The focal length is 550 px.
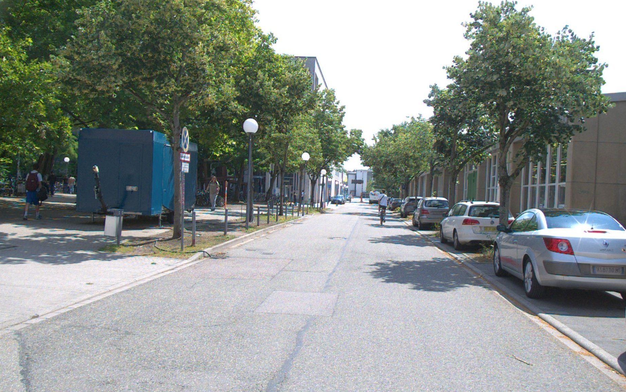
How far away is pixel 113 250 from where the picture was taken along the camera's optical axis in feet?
42.9

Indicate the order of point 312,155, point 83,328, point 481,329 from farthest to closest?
point 312,155 > point 481,329 > point 83,328

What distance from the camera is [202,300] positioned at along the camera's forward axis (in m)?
8.12

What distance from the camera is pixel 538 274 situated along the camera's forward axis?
842 cm

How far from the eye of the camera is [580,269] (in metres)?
7.92

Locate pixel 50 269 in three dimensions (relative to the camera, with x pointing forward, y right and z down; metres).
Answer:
(10.18, -4.82, 1.29)

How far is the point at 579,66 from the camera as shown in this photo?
12345 millimetres

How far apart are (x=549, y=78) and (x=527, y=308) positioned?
262 inches

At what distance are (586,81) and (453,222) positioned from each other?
6379 mm

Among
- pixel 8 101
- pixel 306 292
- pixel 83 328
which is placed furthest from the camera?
pixel 8 101

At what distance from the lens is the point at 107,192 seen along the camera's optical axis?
1773cm

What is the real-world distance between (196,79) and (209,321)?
848cm

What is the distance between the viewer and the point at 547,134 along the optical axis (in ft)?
43.2

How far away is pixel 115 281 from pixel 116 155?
908cm

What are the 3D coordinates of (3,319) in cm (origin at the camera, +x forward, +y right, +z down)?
(644, -359, 137)

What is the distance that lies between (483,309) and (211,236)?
1062cm

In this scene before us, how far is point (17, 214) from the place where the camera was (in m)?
21.3

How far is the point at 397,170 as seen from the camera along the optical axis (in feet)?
159

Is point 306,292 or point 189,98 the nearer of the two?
point 306,292

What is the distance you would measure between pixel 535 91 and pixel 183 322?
994 cm

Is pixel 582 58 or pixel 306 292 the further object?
pixel 582 58

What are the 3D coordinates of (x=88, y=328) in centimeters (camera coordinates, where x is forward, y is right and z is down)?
(630, -255, 143)

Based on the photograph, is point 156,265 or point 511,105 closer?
point 156,265
